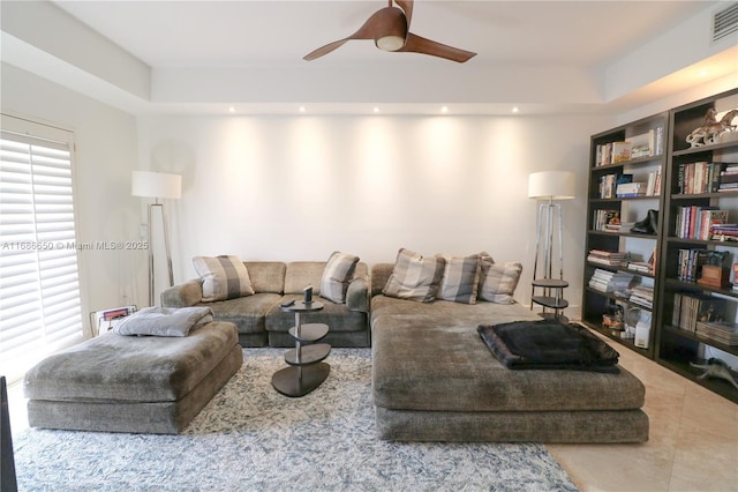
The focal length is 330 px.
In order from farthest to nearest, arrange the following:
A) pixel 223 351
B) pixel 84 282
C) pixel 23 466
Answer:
pixel 84 282, pixel 223 351, pixel 23 466

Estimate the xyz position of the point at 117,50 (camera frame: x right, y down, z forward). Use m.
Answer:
(-2.25, -1.74, 2.97)

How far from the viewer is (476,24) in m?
2.62

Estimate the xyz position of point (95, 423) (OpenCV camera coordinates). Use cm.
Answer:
(-158, 102, 192)

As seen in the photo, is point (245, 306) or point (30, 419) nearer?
point (30, 419)

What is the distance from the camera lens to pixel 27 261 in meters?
2.59

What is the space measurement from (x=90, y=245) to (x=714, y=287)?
5347 mm

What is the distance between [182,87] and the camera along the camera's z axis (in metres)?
3.43

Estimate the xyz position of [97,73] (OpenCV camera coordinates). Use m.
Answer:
(-2.27, -1.44, 2.78)

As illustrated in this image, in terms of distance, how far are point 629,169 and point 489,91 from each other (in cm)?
170

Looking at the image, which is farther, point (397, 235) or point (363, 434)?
point (397, 235)

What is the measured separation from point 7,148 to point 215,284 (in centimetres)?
181

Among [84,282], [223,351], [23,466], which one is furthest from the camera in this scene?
[84,282]

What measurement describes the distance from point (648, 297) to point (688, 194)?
943 mm

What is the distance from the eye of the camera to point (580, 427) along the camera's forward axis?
5.94 ft

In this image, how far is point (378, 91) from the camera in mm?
3395

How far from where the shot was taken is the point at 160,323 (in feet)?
7.73

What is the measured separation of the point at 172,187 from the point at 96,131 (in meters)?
0.87

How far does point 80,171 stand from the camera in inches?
123

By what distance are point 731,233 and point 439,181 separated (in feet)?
7.91

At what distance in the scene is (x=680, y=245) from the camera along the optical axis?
281 cm

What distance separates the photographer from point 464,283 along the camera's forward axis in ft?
10.6

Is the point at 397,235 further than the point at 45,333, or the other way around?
the point at 397,235
